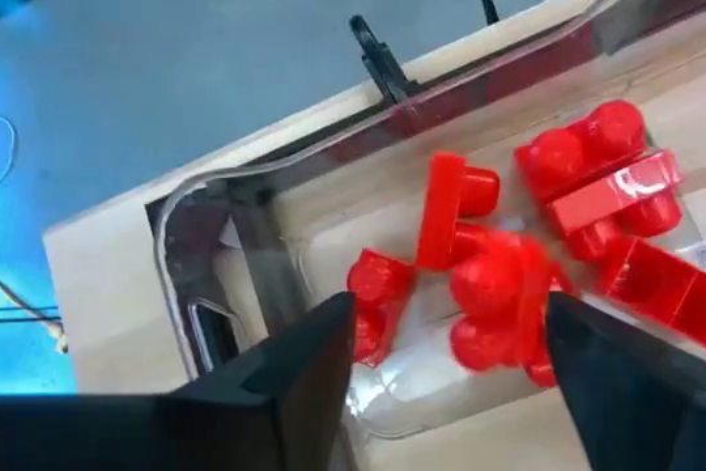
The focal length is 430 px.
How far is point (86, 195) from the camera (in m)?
1.373
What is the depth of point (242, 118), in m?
1.271
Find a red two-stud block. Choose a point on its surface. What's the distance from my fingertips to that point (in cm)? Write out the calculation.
Where the fingertips would meet: pixel (455, 313), depth ~ 11.0 cm
Red two-stud block: pixel (672, 293), depth ~ 19.9 cm
Ahead = object depth - fingertip depth = 19.9 - 11.0 = 8.9 cm
Right of the fingertips ~ 11.2 cm
Down from the fingertips ~ 0.7 cm
Distance = sqrt(ahead**2 + right**2 + down**2) = sqrt(8.9**2 + 11.2**2 + 0.7**2) = 14.3 cm
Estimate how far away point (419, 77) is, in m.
0.255
